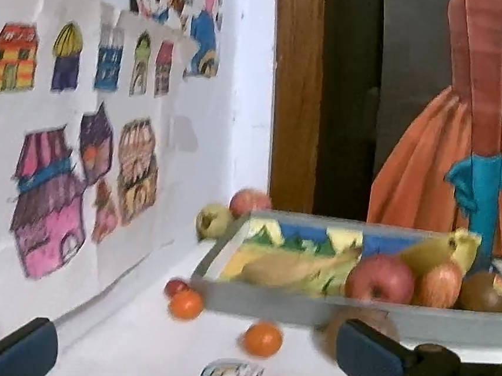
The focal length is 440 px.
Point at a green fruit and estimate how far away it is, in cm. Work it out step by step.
Location: (214, 221)
Endpoints: (195, 222), (232, 222)
Apparent size = 232 - 195 = 37 px
True size: about 5.3 cm
Distance = focal length * true size / apparent size = 440 * 5.3 / 37 = 63.0 cm
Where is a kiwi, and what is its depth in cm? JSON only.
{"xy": [485, 292], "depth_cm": 37.4}
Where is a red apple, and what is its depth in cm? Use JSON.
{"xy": [250, 201], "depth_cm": 67.5}
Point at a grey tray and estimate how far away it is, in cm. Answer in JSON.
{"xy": [301, 309], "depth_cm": 40.6}
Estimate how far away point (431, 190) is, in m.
0.837
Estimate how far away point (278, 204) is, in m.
0.739
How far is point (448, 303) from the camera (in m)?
0.400
